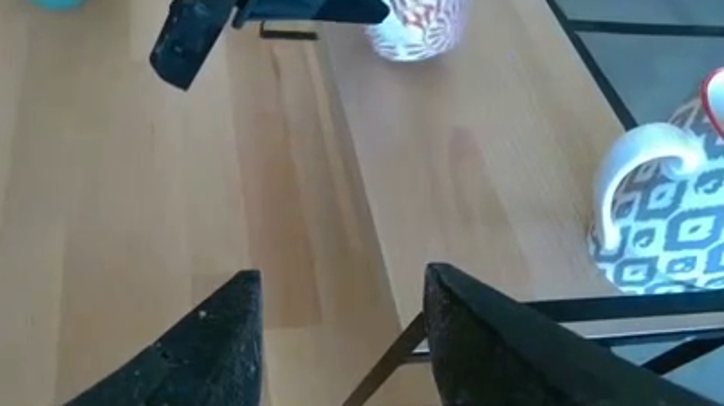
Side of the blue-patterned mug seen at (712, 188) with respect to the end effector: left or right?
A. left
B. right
B
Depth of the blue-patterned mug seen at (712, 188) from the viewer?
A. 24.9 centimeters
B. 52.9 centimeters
A
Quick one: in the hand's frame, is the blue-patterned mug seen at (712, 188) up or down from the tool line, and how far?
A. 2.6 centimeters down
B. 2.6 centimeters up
A
